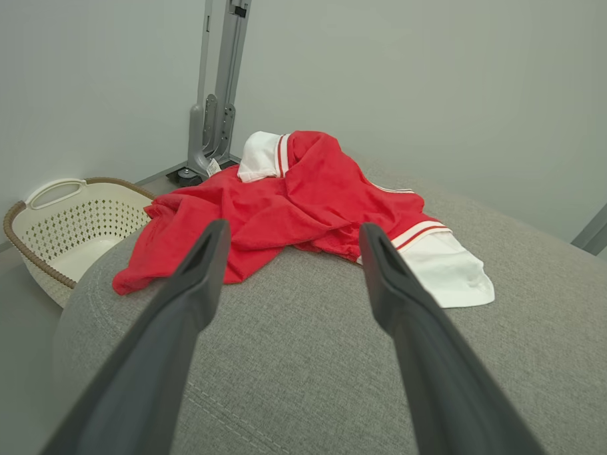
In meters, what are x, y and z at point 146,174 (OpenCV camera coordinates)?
(-0.378, -0.129, 0.757)

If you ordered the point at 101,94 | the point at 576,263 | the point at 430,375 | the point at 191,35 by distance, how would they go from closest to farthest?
the point at 430,375, the point at 576,263, the point at 101,94, the point at 191,35

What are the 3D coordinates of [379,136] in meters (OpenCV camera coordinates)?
(0.171, -0.206, 0.736)

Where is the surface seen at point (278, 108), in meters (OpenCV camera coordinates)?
(-0.059, -0.286, 0.765)

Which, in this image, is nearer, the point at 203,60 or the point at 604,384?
the point at 604,384

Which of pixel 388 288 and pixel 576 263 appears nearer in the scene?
pixel 388 288

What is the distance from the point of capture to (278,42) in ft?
2.271

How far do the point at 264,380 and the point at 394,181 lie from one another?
1.129 ft

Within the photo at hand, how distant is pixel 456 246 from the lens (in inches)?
13.53

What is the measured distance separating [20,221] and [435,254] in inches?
23.90

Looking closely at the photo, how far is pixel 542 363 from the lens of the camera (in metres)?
0.268

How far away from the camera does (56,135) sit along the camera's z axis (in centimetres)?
50.8

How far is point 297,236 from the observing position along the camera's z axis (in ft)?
0.929

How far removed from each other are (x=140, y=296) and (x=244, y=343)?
82 mm

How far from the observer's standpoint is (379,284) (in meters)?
0.090

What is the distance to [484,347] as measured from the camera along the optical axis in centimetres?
26.6

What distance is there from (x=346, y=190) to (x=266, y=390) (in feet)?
0.765

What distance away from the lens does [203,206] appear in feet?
0.909

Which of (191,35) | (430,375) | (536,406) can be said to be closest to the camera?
(430,375)

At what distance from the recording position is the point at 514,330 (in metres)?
0.288

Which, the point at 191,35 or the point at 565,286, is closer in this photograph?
the point at 565,286

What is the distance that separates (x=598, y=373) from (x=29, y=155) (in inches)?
29.64

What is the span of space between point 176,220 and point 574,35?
0.734 m
